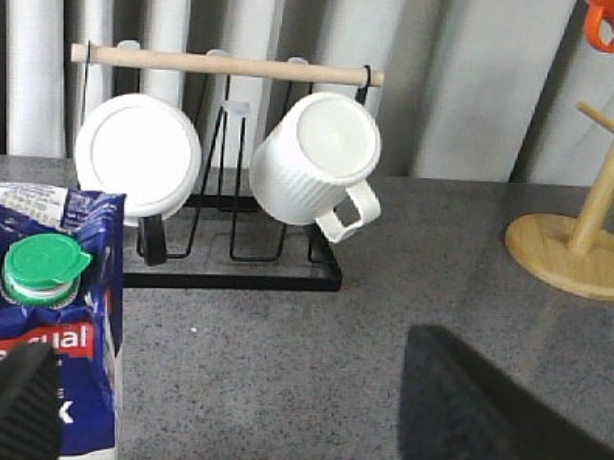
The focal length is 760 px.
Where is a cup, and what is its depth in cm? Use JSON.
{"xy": [317, 160], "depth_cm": 55.6}
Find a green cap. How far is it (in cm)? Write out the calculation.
Pixel: (44, 262)
Endpoints: (3, 269), (82, 269)
Size in pixels = 82 - 3 = 79 px
True size ~ 3.2 cm
Distance = focal length * true size / size in pixels = 760 * 3.2 / 79 = 30.8 cm
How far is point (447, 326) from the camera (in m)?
0.634
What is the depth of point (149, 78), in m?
0.735
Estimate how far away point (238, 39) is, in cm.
73.7
